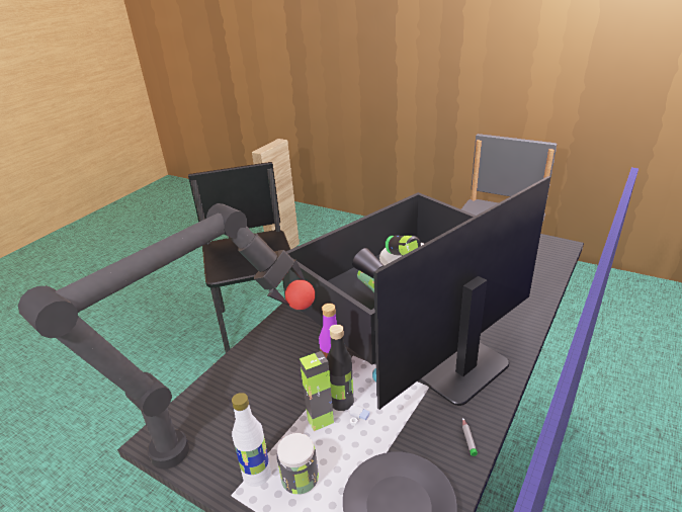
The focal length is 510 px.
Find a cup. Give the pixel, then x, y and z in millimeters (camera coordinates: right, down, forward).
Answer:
(366, 262), at (75, 19, 1474)

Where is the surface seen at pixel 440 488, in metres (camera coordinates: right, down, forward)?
(0.201, 0.469, 1.020)

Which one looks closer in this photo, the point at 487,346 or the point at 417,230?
the point at 487,346

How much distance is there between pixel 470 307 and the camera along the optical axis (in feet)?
3.813

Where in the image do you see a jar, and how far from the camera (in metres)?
(297, 463), 0.989 metres

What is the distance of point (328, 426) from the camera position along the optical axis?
118.3 centimetres

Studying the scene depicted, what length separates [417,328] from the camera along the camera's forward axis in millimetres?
1093

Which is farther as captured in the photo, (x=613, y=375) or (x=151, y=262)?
(x=613, y=375)

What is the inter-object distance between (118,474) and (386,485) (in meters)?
1.490

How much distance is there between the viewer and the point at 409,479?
105.2 centimetres

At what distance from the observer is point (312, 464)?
3.320ft

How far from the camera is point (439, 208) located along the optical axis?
1763mm

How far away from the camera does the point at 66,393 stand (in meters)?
2.472

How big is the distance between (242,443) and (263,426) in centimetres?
20.8

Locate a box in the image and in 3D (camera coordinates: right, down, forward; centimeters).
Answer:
(317, 390), at (-5.2, 29.4, 111.2)

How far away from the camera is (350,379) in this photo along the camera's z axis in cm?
118.4

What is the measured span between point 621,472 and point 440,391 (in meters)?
1.210

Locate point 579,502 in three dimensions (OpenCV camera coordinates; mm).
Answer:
(878, 908, 1857)

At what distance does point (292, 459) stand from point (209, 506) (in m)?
0.207
